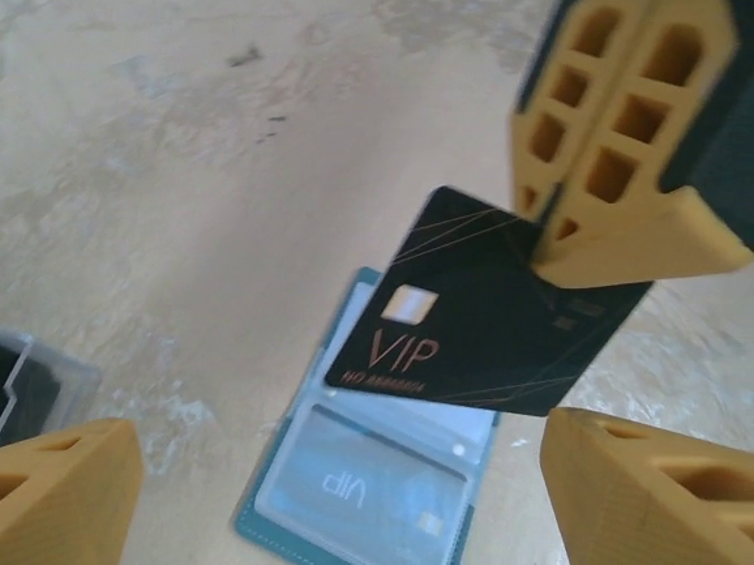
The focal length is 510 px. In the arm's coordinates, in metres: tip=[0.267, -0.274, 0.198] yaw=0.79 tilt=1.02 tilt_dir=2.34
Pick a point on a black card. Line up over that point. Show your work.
Black card: at (482, 330)
Spot straight below the gripper: (322, 516)
Error right in the image ~ 0.037 m
Error up in the image ~ 0.028 m
Image right, in the arm's axes = (cos(yaw), sin(yaw)) = (cos(0.79), sin(0.79)) = (0.704, 0.710)
Image up, in the arm's axes = (-sin(yaw), cos(yaw)) = (-0.710, 0.704)
Move = error right * image right + error up * image up = 0.037 * (0.704, 0.710) + 0.028 * (-0.710, 0.704) = (0.006, 0.046) m
New position = tip + move = (0.267, -0.274) + (0.006, 0.046) = (0.273, -0.228) m
Length of the move = sqrt(0.006**2 + 0.046**2) = 0.046 m
Lined up already (within 0.02 m)? 0.046 >= 0.02, so no
